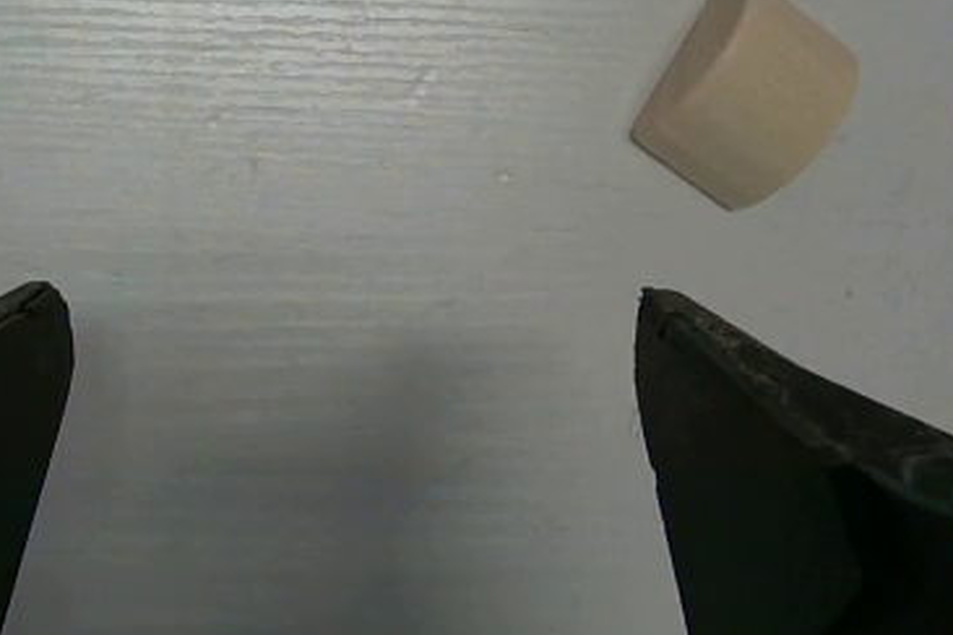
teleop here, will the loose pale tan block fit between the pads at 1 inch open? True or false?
false
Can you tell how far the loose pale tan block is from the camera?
Its depth is about 7.8 inches.
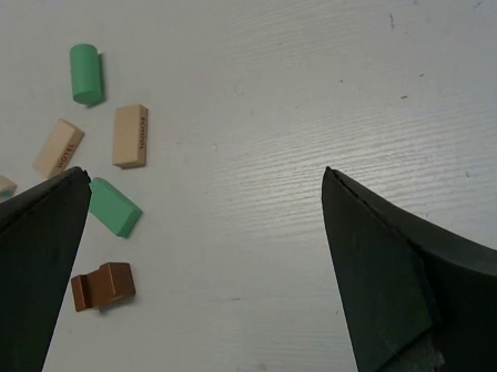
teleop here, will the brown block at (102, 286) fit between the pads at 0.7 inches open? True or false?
false
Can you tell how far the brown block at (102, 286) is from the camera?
Its depth is about 14.7 inches.
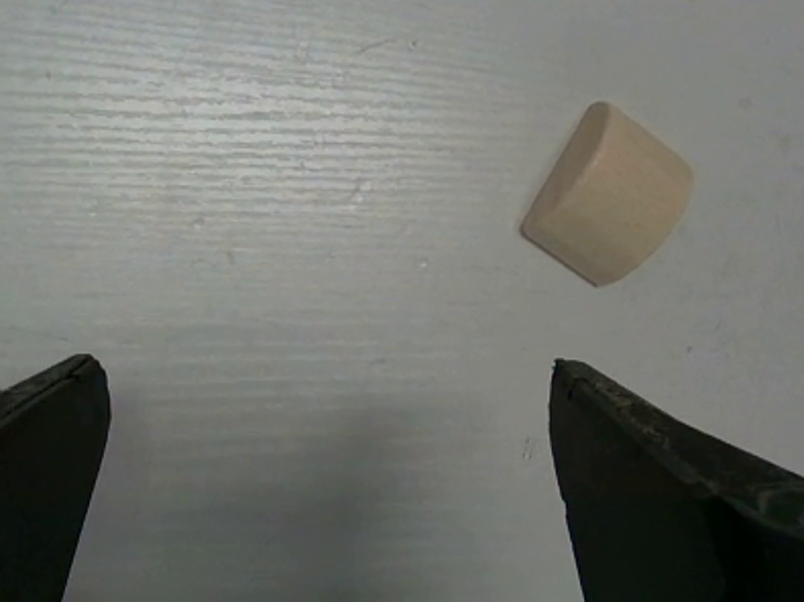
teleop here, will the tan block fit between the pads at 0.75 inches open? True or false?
false
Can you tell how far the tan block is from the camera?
Its depth is about 8.0 inches.
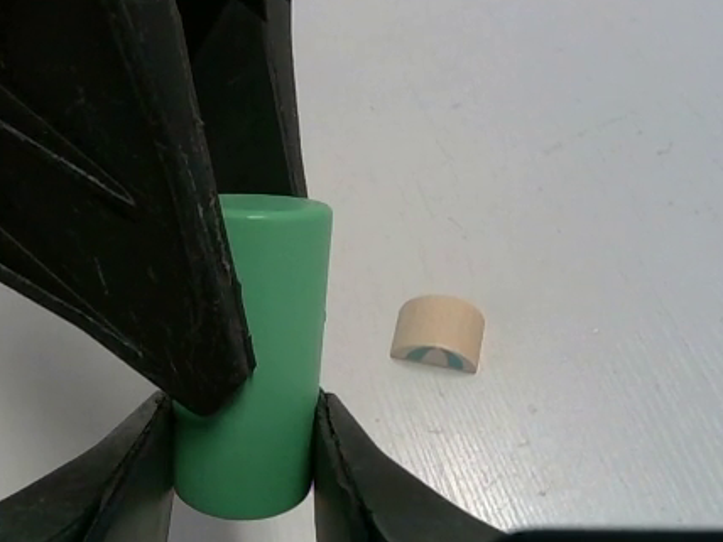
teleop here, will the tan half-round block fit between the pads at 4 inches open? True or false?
true
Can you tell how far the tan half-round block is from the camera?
Its depth is about 12.7 inches.
